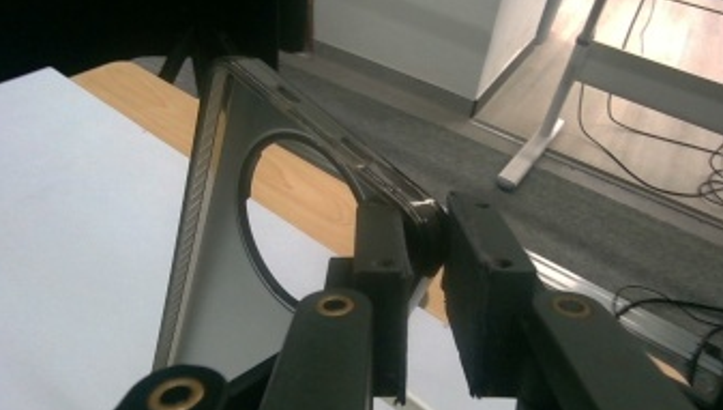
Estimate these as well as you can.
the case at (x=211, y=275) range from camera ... 16.3 cm
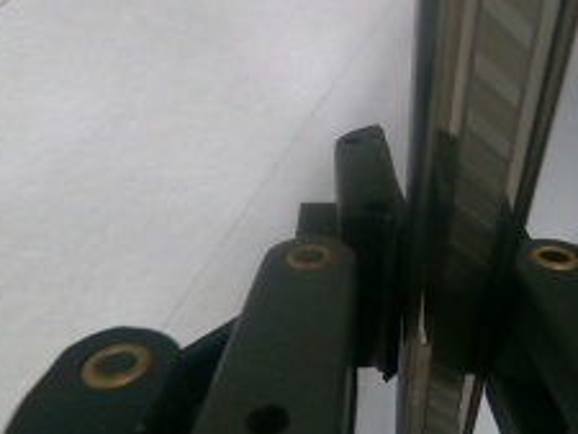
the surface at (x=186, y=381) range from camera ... 6.8 cm
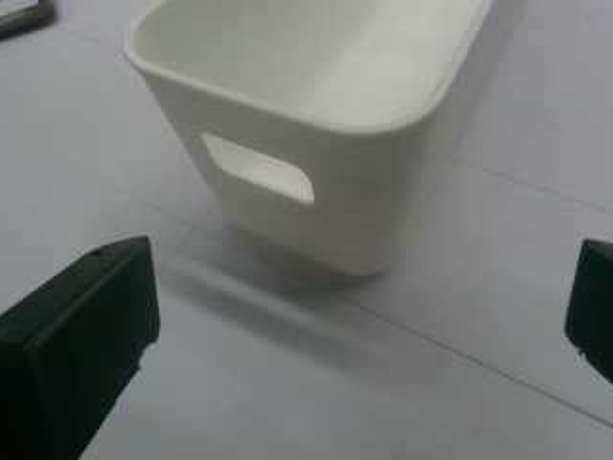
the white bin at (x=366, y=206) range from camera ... 12.5 cm
